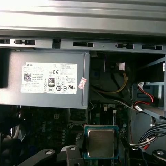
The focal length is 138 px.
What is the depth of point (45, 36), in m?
0.179
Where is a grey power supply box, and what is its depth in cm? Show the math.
Pixel: (41, 79)
Edge pixels: (3, 76), (88, 80)
Size in pixels = sqrt((88 - 3)**2 + (80 - 76)**2) = 85 px
True size ~ 12.0 cm
Distance from the camera = focal length * true size / size in pixels = 138 * 12.0 / 85 = 19.5 cm
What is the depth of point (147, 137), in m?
0.279
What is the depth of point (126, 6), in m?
0.184
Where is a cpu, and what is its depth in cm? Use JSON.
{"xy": [101, 141], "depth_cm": 15.0}
